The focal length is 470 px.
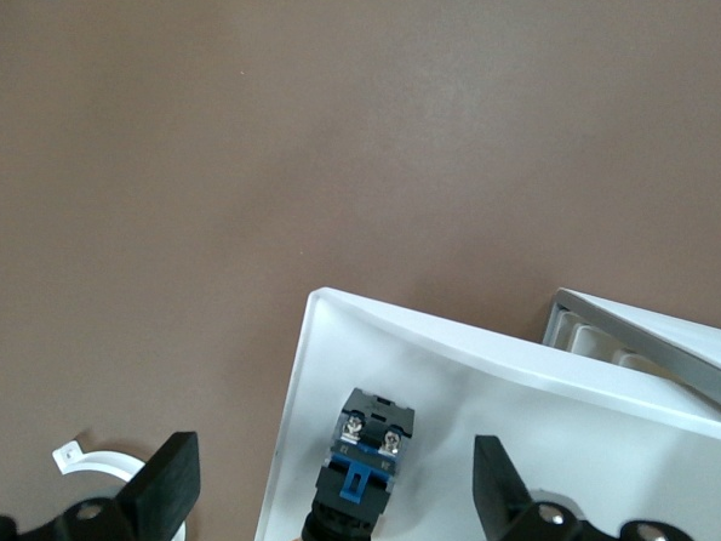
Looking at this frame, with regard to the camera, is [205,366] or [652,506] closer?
[652,506]

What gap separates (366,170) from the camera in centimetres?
41.2

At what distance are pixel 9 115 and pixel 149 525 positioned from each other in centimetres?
49.4

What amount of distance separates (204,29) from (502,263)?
335mm

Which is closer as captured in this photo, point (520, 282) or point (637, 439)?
point (637, 439)

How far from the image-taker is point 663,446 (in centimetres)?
18.7

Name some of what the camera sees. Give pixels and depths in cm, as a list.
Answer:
- button (365,457): 18.1 cm
- drawer floor (465,411): 20.2 cm

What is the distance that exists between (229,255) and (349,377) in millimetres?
267

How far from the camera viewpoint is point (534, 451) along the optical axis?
0.201 m

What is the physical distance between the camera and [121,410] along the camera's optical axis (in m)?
0.479

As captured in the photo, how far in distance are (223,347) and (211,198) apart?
0.142 m

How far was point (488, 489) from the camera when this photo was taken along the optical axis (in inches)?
5.00

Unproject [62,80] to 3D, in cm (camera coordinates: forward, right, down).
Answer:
(44.6, -28.0, -17.9)

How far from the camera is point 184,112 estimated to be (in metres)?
0.431

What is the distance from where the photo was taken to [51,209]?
46.4cm

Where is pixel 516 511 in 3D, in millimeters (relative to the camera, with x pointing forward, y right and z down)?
(111, 38, 58)

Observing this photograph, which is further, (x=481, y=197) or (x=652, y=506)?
(x=481, y=197)

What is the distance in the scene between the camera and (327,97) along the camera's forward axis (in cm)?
41.0
